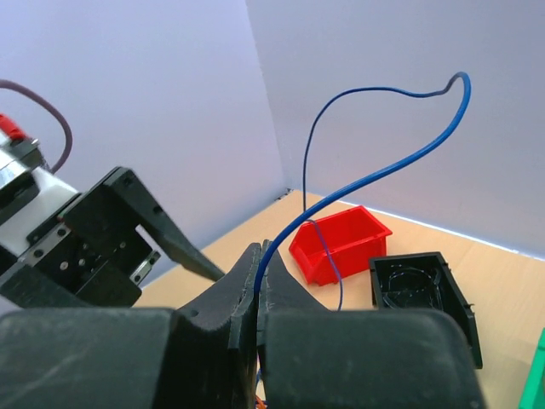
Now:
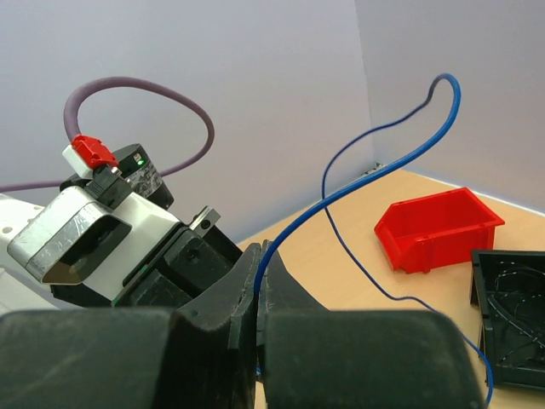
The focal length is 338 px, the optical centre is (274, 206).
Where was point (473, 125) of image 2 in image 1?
[362, 152]
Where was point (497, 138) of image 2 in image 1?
[381, 162]
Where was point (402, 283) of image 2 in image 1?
[316, 295]
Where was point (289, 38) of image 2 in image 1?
[197, 77]
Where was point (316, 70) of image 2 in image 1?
[224, 105]
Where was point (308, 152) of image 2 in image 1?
[222, 182]
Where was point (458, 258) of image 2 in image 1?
[360, 267]
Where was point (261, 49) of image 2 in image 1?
[170, 87]
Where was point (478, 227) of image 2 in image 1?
[372, 239]
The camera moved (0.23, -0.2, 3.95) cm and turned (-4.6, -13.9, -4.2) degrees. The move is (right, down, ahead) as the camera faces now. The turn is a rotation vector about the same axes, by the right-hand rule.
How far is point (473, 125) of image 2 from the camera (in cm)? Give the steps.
Same point in image 1: (362, 152)
Lens distortion: small
With the camera's turn undone = (362, 152) rotated by (4.6, 13.9, 4.2) degrees = (465, 127)
Parallax in x = 465 − 473 = -8 px, too small to triangulate
Depth by eye ≈ 67.2 cm
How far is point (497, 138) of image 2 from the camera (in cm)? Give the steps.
Same point in image 1: (381, 162)
Lens distortion: small
With the camera's turn undone = (381, 162) rotated by (4.6, 13.9, 4.2) degrees = (488, 139)
Parallax in x = 488 − 497 = -9 px, too small to triangulate
Depth by eye ≈ 64.1 cm
